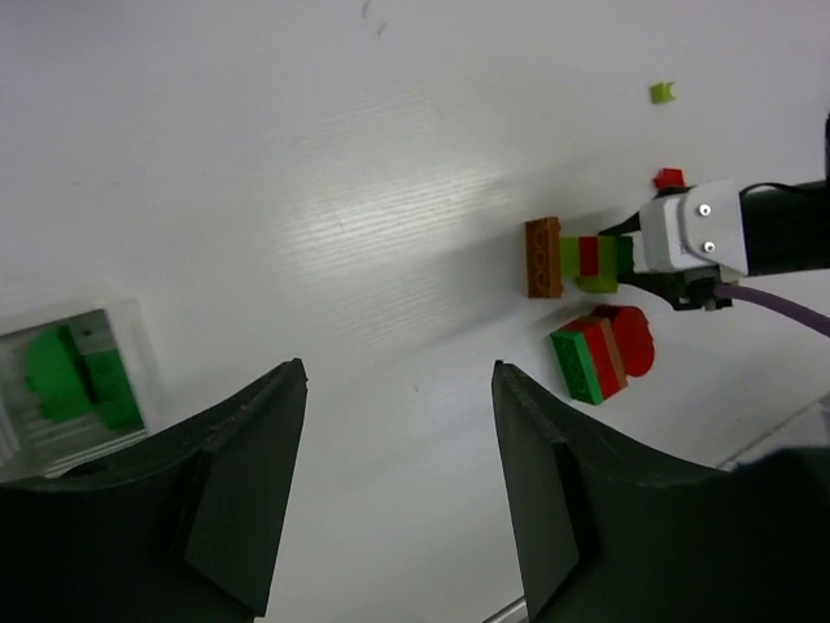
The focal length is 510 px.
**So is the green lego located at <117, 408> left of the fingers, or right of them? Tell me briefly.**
Looks like left.

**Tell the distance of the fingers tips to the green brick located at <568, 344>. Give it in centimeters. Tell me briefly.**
29.3 cm, roughly.

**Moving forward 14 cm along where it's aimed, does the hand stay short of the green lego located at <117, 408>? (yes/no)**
no

